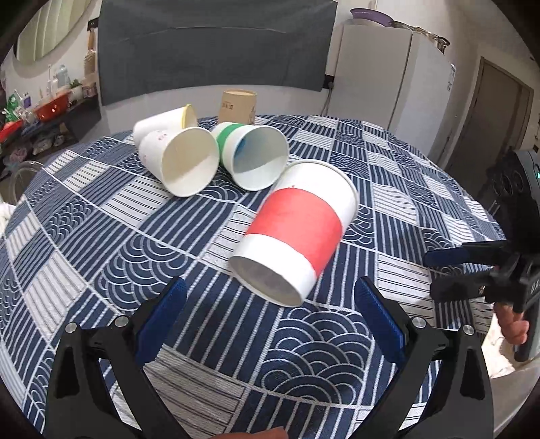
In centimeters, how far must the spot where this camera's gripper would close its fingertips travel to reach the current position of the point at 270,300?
2.3

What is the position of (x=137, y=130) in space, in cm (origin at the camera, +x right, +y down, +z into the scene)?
(-19.0, -13.1, 23.7)

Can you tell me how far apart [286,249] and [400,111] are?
35.58 inches

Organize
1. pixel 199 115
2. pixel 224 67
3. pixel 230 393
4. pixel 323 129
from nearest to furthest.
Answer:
pixel 230 393, pixel 323 129, pixel 224 67, pixel 199 115

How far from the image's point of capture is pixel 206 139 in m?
0.20

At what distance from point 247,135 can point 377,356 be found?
259 millimetres

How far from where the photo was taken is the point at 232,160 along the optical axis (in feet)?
0.64

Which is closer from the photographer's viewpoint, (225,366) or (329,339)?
(225,366)

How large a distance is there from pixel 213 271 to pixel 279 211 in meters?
0.07

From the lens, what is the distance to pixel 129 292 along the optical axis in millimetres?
126

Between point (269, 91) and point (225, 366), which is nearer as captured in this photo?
point (225, 366)

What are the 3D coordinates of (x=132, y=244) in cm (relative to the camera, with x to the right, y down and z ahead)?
(-12.3, 2.1, 15.7)

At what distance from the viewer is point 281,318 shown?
132 mm

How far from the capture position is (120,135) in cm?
32.1

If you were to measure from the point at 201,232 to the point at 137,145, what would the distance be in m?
0.19

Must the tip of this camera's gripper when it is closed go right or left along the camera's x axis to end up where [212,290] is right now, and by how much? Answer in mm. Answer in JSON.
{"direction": "left", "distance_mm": 41}

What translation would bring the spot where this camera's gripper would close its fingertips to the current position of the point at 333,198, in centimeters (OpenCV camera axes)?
(4.3, -5.0, 0.3)

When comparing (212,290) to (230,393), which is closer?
(230,393)

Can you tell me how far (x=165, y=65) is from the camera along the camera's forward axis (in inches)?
24.61

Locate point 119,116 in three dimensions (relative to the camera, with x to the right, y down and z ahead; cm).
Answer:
(-69.6, -48.6, 69.4)

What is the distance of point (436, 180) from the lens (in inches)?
14.33

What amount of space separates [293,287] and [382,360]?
0.313ft

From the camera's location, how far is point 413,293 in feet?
0.51

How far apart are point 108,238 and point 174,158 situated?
10.4 cm

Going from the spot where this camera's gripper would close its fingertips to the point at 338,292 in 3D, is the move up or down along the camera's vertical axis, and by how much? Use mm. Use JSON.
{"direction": "down", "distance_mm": 22}

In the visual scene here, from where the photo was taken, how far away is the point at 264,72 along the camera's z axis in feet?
2.69

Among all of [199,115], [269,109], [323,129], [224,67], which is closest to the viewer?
[323,129]
